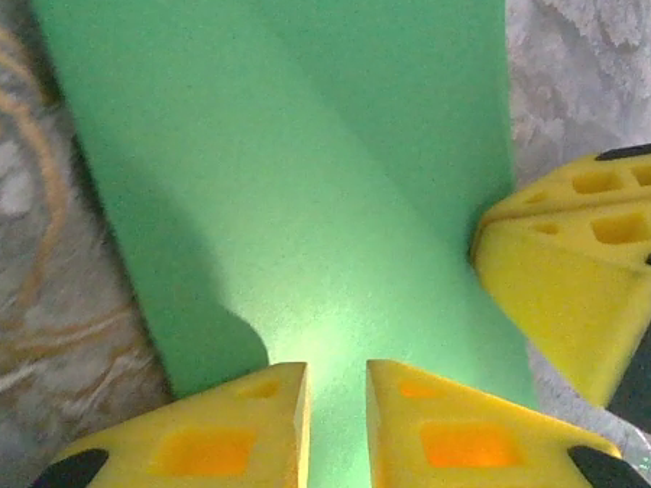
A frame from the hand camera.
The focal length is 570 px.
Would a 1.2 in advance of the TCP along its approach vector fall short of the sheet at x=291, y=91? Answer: No
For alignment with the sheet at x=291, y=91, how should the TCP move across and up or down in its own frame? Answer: Left by 0.3 in and up by 1.8 in
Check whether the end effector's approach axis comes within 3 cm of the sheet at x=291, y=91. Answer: No
